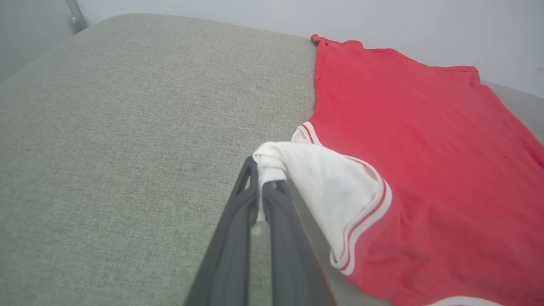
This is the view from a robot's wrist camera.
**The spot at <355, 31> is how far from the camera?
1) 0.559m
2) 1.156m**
1

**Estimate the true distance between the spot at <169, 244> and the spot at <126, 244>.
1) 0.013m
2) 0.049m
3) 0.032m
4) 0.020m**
3

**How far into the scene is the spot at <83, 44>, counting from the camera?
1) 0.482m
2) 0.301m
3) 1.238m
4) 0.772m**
2

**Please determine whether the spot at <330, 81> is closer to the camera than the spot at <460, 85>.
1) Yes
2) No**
1

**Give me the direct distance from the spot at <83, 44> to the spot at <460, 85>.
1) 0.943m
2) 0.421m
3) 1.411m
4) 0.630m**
4

